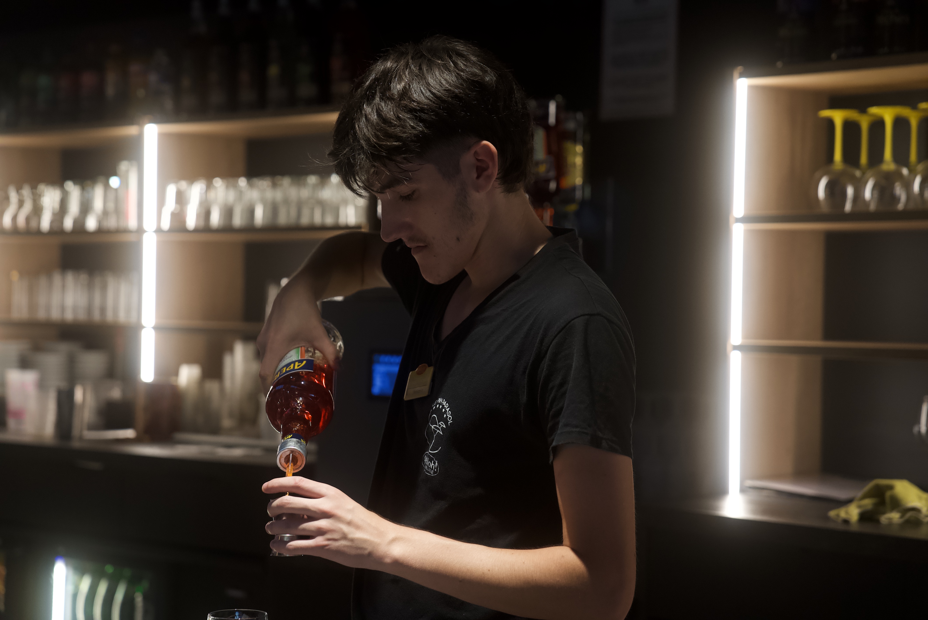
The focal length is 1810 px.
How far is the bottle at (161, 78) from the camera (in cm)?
506.1
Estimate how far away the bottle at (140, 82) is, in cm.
512.4
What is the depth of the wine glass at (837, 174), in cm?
368.6
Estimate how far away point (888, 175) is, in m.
3.565
